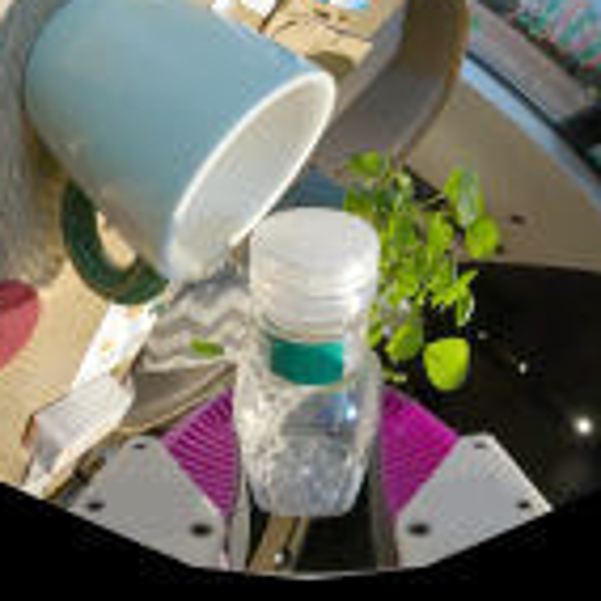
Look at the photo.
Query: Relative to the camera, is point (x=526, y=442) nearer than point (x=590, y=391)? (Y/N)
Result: N
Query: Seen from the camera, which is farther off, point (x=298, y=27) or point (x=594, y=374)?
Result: point (x=594, y=374)
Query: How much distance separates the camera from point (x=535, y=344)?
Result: 319 centimeters
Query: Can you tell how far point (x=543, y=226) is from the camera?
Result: 215 centimeters
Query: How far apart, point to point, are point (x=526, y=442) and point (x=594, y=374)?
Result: 103 centimeters
